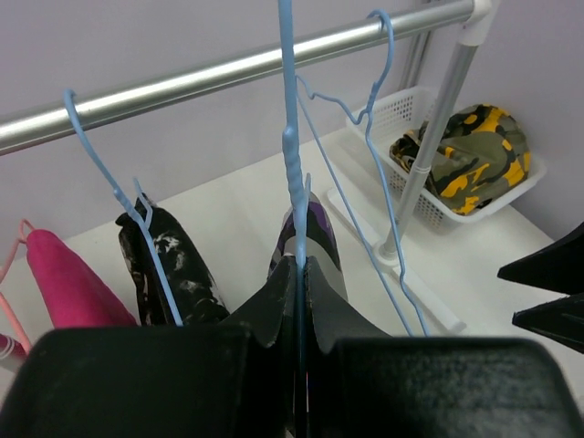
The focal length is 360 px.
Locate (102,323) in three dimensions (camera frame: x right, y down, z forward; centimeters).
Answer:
(-19.8, 10.6, 36.1)

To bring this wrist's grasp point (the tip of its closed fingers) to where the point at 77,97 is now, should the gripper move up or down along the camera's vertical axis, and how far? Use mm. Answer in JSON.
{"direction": "up", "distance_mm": 90}

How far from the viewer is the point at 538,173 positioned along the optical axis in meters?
0.69

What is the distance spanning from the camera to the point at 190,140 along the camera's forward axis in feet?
2.27

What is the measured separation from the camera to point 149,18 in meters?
0.51

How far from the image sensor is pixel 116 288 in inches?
25.02

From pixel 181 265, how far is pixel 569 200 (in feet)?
2.41

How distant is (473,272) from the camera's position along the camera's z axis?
26.28 inches

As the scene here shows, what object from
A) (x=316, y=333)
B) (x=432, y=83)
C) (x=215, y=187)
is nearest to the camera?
(x=316, y=333)

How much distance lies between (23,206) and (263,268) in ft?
1.39

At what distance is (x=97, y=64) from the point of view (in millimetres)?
512

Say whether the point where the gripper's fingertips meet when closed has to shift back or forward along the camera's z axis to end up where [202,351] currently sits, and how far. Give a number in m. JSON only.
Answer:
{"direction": "back", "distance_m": 0.117}

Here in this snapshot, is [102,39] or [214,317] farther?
[102,39]

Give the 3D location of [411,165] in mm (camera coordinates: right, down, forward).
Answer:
(214, -101, 665)

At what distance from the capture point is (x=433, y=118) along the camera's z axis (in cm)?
40.3

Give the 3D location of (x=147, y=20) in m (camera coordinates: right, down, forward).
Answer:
(-0.215, -0.286, 0.507)

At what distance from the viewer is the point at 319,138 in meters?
0.89

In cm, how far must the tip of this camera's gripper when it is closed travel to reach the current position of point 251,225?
58.3

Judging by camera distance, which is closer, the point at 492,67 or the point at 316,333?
the point at 316,333

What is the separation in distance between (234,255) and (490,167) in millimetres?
494

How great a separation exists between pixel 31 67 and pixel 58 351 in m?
0.59

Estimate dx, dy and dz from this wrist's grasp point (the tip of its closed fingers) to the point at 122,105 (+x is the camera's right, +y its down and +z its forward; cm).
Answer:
(-10.4, -8.7, 6.0)

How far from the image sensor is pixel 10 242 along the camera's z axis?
24.95 inches

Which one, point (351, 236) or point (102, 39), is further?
point (351, 236)

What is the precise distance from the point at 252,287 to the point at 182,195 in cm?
27.3

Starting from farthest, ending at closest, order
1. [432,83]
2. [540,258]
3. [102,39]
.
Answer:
[432,83] > [102,39] > [540,258]

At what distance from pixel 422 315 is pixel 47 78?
68.3 cm
